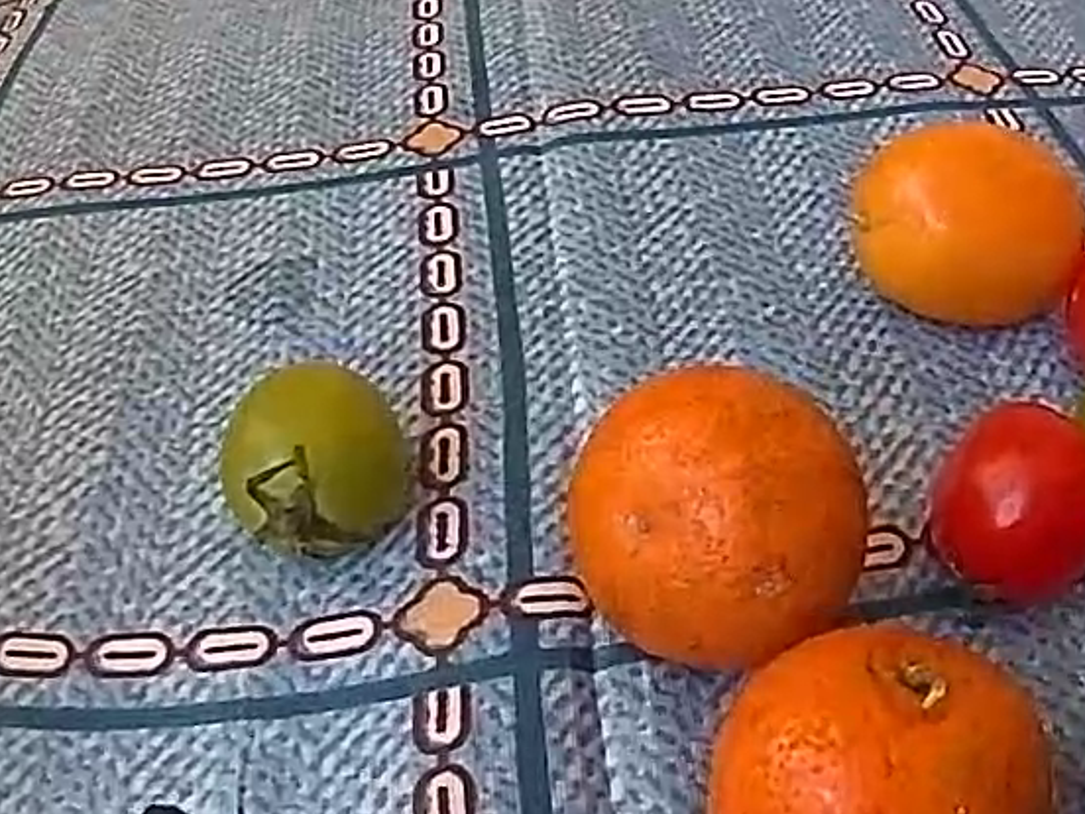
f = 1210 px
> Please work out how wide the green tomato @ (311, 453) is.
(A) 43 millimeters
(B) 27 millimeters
B
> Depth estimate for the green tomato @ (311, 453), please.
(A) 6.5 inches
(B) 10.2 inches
A
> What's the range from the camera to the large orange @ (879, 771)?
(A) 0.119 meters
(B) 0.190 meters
A
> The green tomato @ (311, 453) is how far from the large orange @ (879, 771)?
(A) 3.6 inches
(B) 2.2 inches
A
